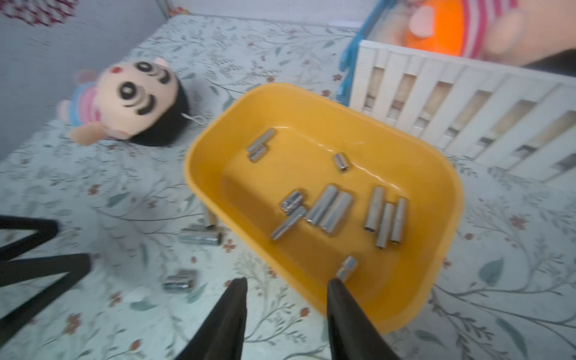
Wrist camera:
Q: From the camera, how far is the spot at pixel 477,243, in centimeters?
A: Approximately 20.0 centimeters.
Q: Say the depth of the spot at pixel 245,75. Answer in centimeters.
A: I'd estimate 38.8 centimeters.
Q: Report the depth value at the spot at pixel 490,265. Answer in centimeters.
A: The camera is 19.0 centimeters from the spot at pixel 490,265.
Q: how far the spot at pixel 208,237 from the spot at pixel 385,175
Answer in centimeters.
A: Straight line: 21.6 centimeters.
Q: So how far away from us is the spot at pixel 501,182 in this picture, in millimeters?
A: Maybe 224 millimeters.
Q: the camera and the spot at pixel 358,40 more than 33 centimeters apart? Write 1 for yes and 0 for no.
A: 0
